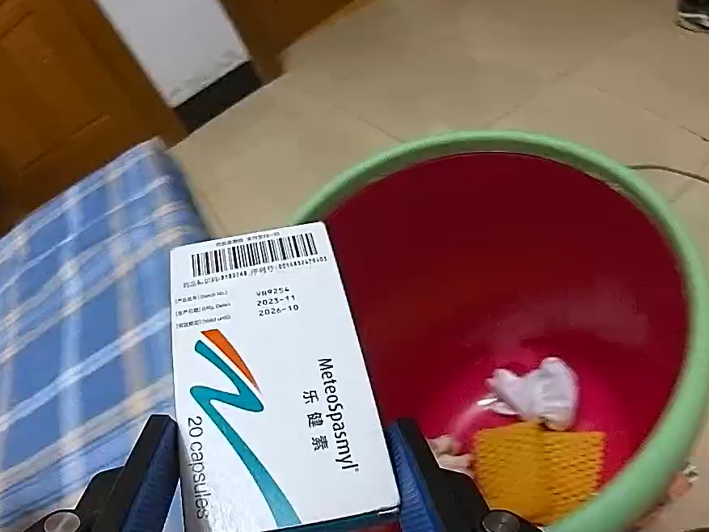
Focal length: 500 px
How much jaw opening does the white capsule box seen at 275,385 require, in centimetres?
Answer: 4.8 centimetres
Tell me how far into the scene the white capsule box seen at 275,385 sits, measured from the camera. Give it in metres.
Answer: 0.121 metres
